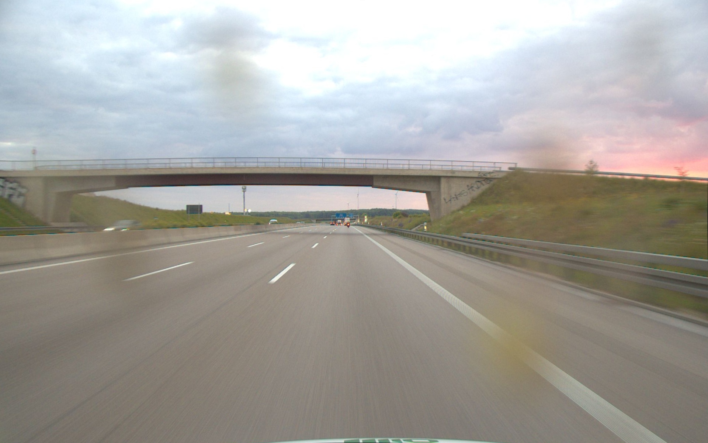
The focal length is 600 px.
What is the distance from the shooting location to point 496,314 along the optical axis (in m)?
9.90

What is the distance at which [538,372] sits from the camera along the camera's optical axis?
612 cm

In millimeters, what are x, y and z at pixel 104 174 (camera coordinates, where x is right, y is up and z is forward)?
(-28075, 4581, 65575)

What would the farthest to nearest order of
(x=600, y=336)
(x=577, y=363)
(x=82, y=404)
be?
(x=600, y=336) > (x=577, y=363) > (x=82, y=404)

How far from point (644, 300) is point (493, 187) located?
54.2m

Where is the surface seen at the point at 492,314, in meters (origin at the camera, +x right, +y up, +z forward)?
(2.20, -1.52, 9.89)

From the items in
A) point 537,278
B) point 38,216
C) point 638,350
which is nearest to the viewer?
point 638,350

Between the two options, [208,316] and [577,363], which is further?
[208,316]

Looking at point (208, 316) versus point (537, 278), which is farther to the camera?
point (537, 278)

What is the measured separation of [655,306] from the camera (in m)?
10.6

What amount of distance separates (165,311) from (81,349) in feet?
9.87

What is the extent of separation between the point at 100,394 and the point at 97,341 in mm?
2318

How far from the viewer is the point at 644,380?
5826mm

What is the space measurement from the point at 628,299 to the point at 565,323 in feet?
11.1

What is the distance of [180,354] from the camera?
21.9 feet

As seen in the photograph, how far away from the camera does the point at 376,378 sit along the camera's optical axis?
226 inches

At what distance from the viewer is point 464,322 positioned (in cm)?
908

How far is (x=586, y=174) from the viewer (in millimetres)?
61466

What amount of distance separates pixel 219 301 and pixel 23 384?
5.69 metres

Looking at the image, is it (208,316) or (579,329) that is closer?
(579,329)

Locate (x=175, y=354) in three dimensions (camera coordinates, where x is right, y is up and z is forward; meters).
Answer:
(-2.08, -1.47, 6.72)

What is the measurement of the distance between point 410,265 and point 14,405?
642 inches

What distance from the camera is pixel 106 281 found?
14088 mm
